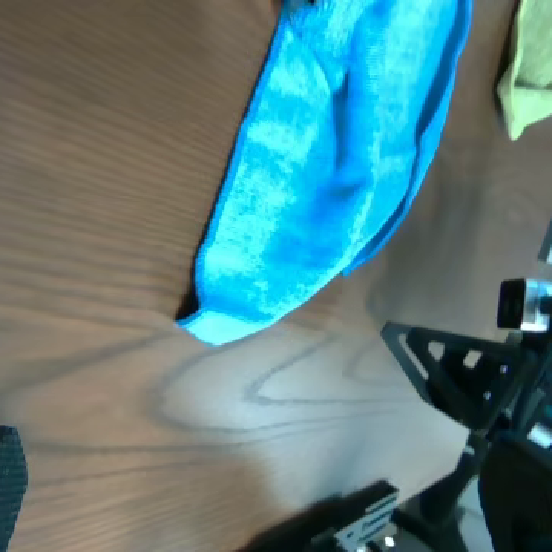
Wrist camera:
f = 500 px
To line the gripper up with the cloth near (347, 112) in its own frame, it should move 65 millimeters to the right and 26 millimeters up.
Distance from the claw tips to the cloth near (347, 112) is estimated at 274 millimeters.
